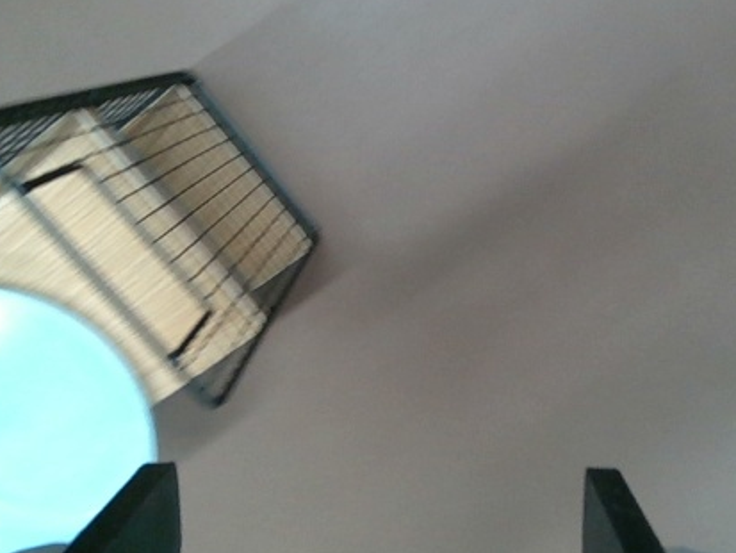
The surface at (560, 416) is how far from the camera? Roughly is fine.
0.58 metres
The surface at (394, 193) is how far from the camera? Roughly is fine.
0.52 metres
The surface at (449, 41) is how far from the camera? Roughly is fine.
0.48 metres
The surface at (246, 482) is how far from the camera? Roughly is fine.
0.63 metres
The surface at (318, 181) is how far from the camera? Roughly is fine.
0.53 metres
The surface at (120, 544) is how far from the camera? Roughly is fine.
0.13 metres
